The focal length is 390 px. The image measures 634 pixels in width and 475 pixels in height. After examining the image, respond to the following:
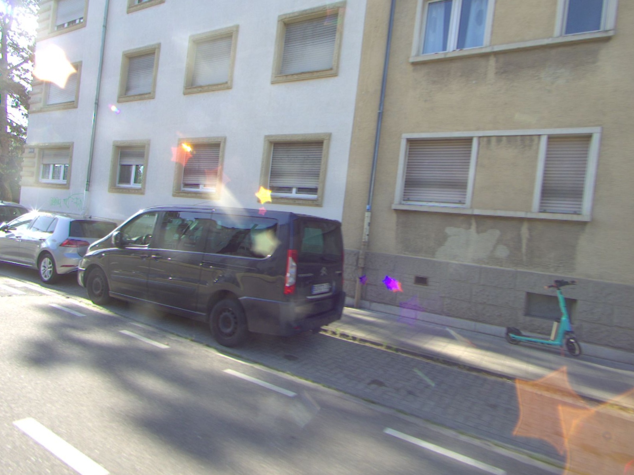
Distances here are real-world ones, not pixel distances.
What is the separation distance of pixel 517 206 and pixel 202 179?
8.68m

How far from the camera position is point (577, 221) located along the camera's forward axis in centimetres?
706

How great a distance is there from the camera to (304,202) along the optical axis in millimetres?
9892

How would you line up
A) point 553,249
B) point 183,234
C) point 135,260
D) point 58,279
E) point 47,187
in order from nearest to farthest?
point 183,234
point 135,260
point 553,249
point 58,279
point 47,187

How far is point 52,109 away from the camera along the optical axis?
16.3 m

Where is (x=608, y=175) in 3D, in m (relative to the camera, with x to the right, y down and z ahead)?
(5.06, -1.04, 6.90)

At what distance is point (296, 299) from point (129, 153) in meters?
11.4

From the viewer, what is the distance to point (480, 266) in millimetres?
7765

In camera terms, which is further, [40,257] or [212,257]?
[40,257]

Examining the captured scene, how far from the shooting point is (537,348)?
6924 millimetres

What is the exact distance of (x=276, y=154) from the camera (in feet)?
34.9

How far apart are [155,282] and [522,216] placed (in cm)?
661

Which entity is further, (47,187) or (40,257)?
(47,187)

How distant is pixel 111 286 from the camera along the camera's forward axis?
6.74 meters

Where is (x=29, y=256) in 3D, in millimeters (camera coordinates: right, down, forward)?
(-6277, 407, 8424)

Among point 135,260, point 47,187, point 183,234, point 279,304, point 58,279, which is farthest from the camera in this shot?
point 47,187

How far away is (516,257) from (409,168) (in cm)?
288

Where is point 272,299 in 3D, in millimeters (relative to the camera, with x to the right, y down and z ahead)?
(-579, 769, 5036)

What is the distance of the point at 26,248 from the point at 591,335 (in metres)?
11.3

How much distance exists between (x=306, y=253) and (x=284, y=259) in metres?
0.33

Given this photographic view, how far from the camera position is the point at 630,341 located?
6511 mm

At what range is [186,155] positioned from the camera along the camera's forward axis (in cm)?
1243

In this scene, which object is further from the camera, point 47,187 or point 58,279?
point 47,187
